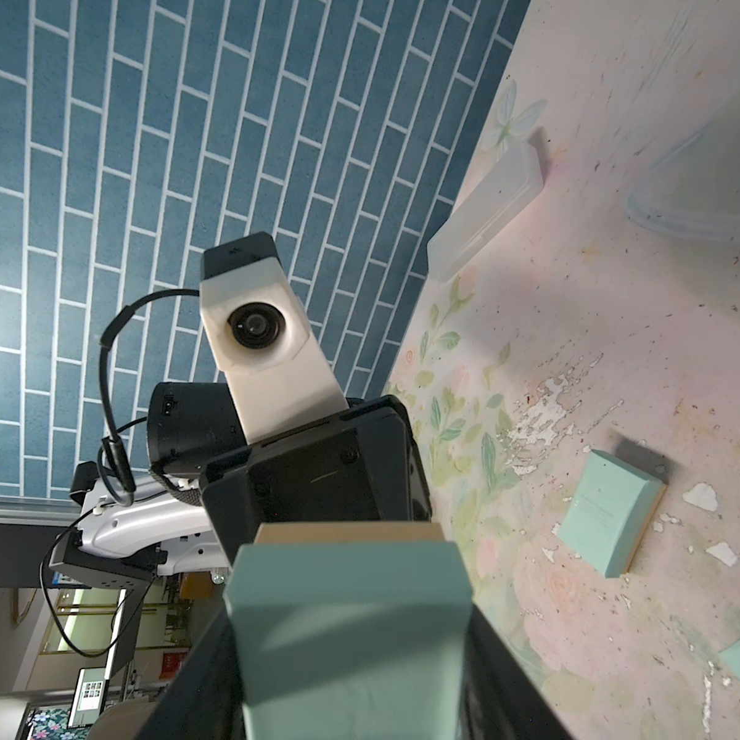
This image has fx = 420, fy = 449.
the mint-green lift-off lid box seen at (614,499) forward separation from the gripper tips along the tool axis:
189 millimeters
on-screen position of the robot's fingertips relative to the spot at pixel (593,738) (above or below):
above
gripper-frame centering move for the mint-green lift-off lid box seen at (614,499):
211 millimeters to the right, then 130 millimeters down
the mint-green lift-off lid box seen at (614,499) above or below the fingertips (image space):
above
